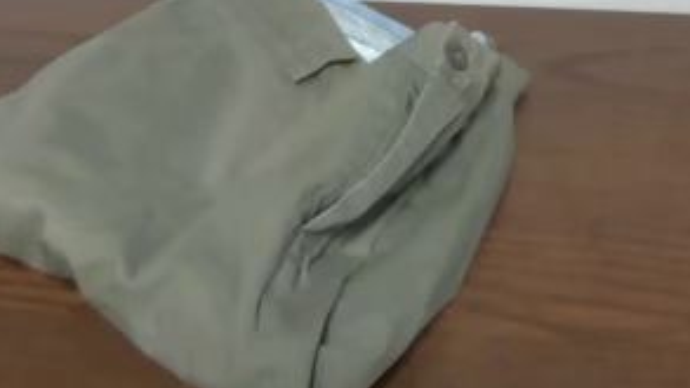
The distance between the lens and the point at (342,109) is 14.6 inches.
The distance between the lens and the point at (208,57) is 17.8 inches.
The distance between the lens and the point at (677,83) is 19.1 inches.
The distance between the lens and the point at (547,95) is 19.0 inches.
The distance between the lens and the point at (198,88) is 17.0 inches.
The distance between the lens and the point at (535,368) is 12.0 inches.
